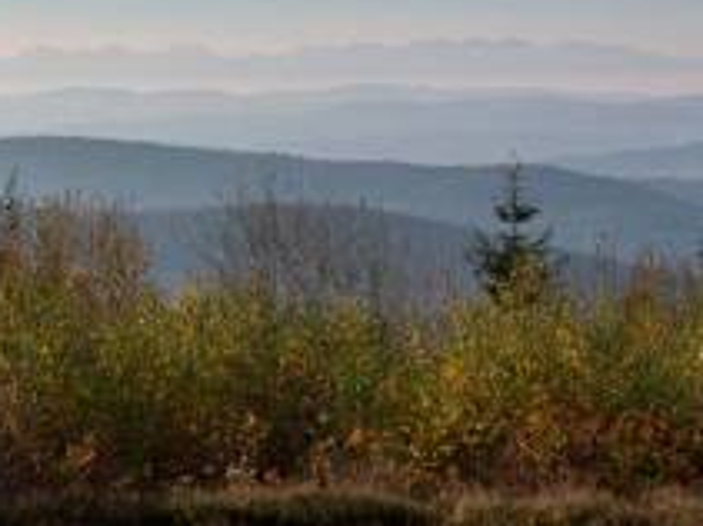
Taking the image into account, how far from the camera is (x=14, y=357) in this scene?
23.0 m

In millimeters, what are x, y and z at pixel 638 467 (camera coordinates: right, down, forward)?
(4205, 3007, 24825)

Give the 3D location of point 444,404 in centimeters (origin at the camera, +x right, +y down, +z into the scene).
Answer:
(135, 205, 2448)

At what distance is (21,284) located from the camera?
25599 millimetres

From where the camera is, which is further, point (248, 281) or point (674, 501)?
point (248, 281)

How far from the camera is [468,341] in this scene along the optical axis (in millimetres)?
25997

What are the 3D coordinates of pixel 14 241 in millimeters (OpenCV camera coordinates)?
(-6049, -389, 30391)

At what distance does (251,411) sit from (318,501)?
4460 millimetres

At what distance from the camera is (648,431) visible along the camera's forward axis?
79.8 feet

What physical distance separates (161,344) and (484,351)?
200 inches

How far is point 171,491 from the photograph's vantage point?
2076cm

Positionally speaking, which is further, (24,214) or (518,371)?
(24,214)

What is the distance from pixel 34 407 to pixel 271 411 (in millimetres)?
4230

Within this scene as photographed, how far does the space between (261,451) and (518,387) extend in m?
3.92

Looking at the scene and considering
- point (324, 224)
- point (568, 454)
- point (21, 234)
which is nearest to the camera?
point (568, 454)

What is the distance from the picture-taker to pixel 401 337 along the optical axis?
2856 cm

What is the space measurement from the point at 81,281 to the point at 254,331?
4.03m

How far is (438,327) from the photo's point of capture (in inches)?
1154

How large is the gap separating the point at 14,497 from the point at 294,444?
7.32m

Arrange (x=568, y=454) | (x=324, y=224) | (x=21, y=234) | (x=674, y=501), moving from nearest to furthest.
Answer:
1. (x=674, y=501)
2. (x=568, y=454)
3. (x=21, y=234)
4. (x=324, y=224)

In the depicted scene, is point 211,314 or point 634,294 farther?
point 634,294

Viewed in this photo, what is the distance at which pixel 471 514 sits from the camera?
19.9 m

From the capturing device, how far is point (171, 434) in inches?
938
